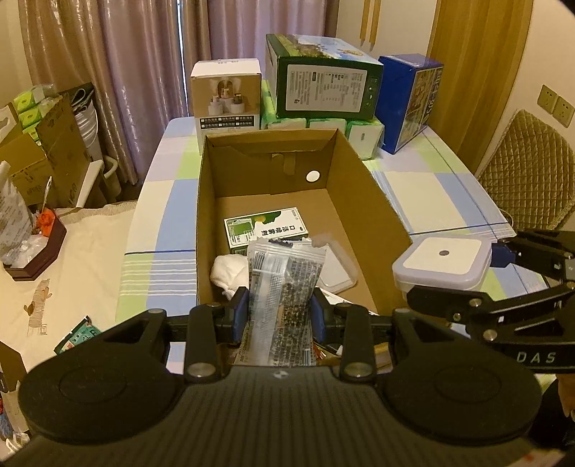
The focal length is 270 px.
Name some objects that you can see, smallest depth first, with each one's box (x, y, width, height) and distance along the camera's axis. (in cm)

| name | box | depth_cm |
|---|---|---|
| white crumpled tissue | [210, 254, 39, 46] | 30.6 |
| green white medicine box | [224, 207, 84, 48] | 39.6 |
| dark green box | [265, 34, 118, 86] | 42.6 |
| white brown box | [190, 59, 71, 95] | 45.7 |
| blue box | [375, 54, 68, 100] | 46.4 |
| open cardboard box | [197, 129, 214, 186] | 46.6 |

